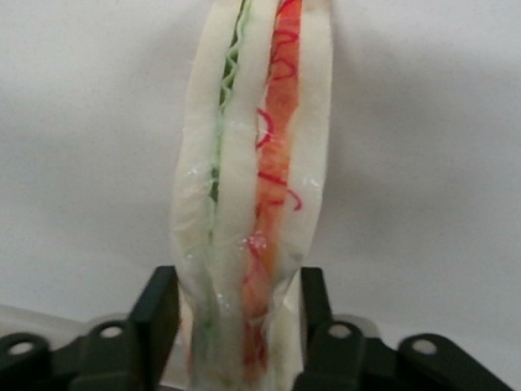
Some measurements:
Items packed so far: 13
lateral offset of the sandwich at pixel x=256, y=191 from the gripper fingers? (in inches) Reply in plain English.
Estimate: 0.2 in to the right.

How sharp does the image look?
It looks a bit soft and grainy, without much fine detail.

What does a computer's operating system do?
It manages the computer's hardware and lets other programs run on it.

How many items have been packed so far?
13 items

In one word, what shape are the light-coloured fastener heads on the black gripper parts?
Round

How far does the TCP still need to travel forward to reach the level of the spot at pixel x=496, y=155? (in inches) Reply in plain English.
Approx. 2.2 in.

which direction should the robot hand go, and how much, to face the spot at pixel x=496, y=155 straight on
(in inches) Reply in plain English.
Translate 4.4 in to the right and 1.4 in up.

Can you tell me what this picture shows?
A wrapped sandwich with white bread and green and orange-red fillings sits between the black fingers of a gripper, against a pale surface.

